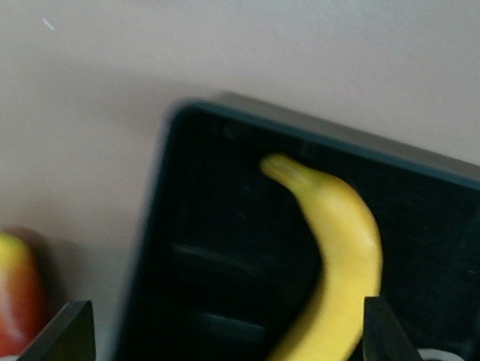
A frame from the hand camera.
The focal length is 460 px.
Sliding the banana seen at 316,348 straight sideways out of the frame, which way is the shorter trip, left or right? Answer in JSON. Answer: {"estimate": "right"}
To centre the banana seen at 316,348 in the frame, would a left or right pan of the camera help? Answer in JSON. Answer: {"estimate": "right"}
